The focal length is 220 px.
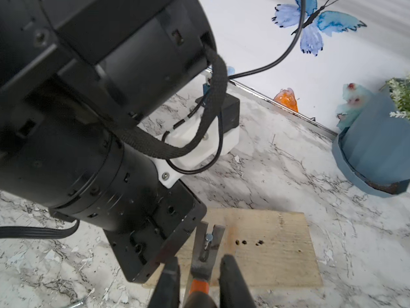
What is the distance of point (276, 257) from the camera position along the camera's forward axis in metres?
0.267

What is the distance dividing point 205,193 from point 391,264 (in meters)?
0.283

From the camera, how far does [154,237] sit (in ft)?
0.496

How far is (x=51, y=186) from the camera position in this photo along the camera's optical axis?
0.308 ft

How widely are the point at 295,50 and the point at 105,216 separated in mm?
419

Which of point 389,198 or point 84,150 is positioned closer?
point 84,150

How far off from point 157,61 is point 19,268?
11.00 inches

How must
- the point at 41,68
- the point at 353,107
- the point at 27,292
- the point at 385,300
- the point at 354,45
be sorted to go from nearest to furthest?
the point at 41,68 < the point at 27,292 < the point at 385,300 < the point at 354,45 < the point at 353,107

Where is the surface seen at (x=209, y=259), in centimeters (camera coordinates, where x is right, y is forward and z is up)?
(0.3, 19.1, -8.2)

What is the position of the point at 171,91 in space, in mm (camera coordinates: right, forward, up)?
(-16, 103, 28)

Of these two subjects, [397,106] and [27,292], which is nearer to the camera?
[27,292]

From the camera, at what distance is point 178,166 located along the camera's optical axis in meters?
0.165

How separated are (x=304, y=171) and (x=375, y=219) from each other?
0.124m

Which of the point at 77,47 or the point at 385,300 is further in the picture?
the point at 385,300

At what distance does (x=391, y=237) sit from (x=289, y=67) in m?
0.312

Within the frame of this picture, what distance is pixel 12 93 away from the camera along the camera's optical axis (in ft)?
0.194

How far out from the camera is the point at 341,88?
1.383ft

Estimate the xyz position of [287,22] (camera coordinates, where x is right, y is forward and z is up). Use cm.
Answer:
(14.5, 38.4, 21.5)

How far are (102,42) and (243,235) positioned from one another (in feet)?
0.834

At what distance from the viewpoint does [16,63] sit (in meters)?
0.059

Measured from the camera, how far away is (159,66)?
8.7 cm

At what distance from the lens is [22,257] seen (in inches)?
9.39

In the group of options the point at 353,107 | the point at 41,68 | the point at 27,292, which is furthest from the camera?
the point at 353,107
